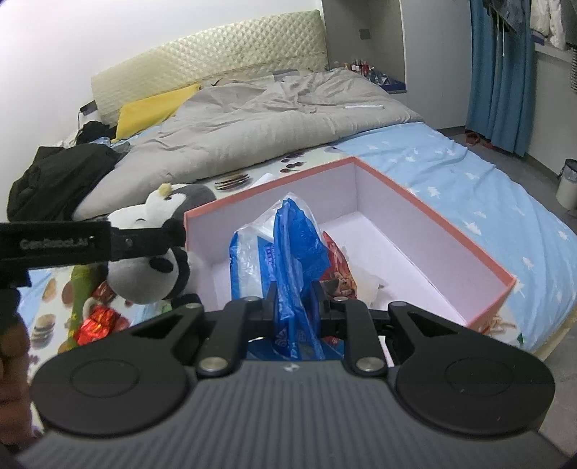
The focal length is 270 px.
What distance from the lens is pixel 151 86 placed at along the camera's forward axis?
1.593 metres

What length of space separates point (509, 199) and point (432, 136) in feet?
1.225

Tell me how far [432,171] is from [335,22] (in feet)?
5.719

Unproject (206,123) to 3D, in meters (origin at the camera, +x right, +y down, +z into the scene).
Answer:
(-0.323, -0.374, 0.921)

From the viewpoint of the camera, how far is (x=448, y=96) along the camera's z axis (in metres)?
1.727

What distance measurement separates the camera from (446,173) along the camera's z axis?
575 millimetres

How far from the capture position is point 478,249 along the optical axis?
9.50 inches

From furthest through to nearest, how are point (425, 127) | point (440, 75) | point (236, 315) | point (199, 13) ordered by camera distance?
point (440, 75) → point (199, 13) → point (425, 127) → point (236, 315)

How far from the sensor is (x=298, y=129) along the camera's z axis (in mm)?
735

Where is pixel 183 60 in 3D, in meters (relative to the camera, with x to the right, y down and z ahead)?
(-0.789, -1.175, 1.562)

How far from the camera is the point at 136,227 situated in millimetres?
450

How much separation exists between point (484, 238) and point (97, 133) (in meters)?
2.242

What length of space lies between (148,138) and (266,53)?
114.0 cm

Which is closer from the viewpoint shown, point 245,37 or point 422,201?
point 422,201

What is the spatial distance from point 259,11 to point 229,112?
1.184 meters

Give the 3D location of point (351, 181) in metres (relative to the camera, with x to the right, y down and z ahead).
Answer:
(0.107, -0.077, 0.480)

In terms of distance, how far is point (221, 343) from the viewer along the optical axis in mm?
65

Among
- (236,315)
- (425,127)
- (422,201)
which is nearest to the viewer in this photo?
(236,315)

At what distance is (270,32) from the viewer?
1565mm

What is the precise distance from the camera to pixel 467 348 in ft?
0.178

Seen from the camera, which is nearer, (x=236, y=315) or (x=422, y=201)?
(x=236, y=315)

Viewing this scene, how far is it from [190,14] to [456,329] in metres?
2.219

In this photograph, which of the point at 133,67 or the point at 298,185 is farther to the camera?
the point at 133,67
